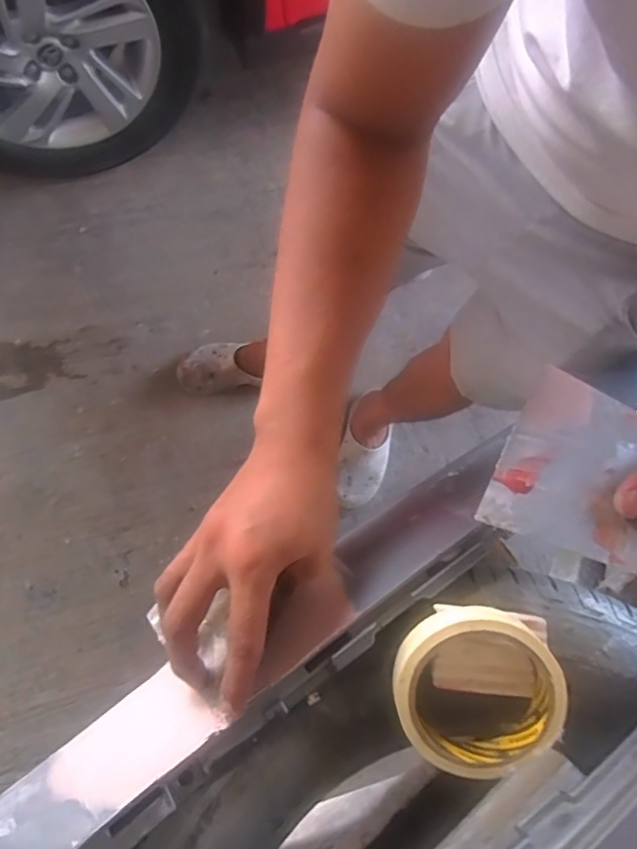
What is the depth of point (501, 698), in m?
0.311
